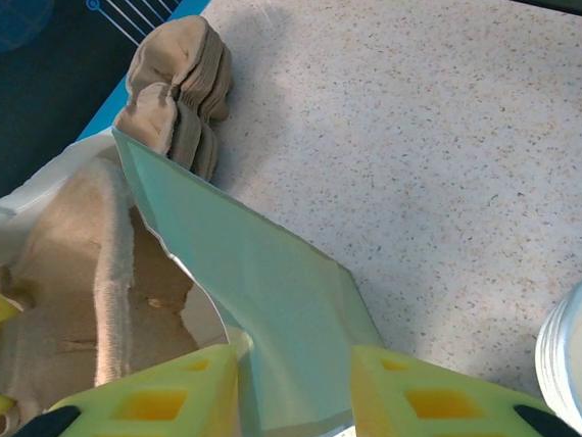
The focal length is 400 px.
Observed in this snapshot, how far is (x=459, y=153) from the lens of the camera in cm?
35.2

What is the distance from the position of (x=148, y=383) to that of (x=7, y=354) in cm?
12.1

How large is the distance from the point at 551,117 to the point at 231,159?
0.315 m

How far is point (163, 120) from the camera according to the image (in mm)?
408

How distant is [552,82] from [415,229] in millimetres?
171

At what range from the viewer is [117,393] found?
6.7 centimetres

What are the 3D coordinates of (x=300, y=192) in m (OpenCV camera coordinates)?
(0.010, -0.027, 0.408)

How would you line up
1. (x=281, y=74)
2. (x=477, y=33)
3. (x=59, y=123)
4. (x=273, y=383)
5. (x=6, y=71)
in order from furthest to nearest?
(x=59, y=123) > (x=6, y=71) > (x=281, y=74) > (x=477, y=33) > (x=273, y=383)

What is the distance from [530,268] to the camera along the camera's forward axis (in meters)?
0.301

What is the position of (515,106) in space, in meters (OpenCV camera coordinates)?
(0.194, -0.097, 0.345)

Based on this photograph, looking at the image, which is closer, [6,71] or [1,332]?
[1,332]

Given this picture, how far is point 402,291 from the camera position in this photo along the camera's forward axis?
335mm

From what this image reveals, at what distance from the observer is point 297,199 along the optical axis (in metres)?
0.407

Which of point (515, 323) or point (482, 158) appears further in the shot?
point (482, 158)

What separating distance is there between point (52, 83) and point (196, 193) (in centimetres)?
56.7

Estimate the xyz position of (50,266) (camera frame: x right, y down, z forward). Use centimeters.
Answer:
(-10.4, 2.1, 17.1)

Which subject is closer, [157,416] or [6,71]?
[157,416]

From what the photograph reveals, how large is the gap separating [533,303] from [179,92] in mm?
369

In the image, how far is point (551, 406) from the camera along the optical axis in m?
0.184

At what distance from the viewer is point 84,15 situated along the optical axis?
549 mm

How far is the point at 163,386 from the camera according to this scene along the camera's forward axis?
7.0 cm

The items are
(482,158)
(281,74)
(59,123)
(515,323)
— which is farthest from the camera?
(59,123)

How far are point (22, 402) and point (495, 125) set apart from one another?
1.228 ft
